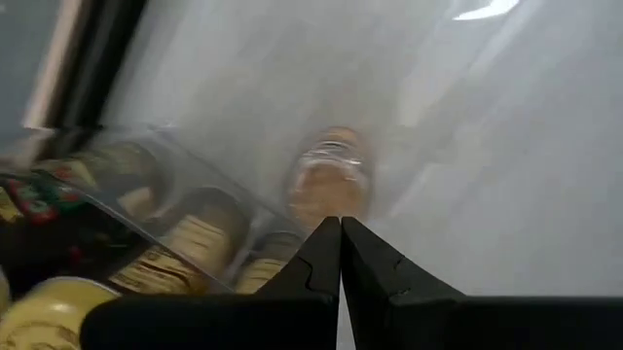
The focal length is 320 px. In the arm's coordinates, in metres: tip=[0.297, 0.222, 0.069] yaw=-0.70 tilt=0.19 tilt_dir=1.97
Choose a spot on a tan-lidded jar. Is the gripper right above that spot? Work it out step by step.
Tan-lidded jar: at (42, 321)
Where the gripper would land: (348, 204)
Gap right in the image ≈ -0.085 m
Gap up in the image ≈ -0.018 m
Image right, in the arm's axes = (cos(yaw), sin(yaw)) = (cos(-0.70), sin(-0.70)) = (0.765, -0.644)
Image up, in the arm's axes = (-sin(yaw), cos(yaw)) = (0.644, 0.765)
Move = gap right · image right + gap up · image up = -0.085 · (0.765, -0.644) + (-0.018) · (0.644, 0.765) = (-0.077, 0.041) m
Goal = tip + move = (0.297, 0.222) + (-0.077, 0.041) = (0.220, 0.263) m
Length of the move = √((-0.077)² + 0.041²) = 0.087 m
Lined up (within 0.02 m)? 0.087 ≥ 0.02, so no
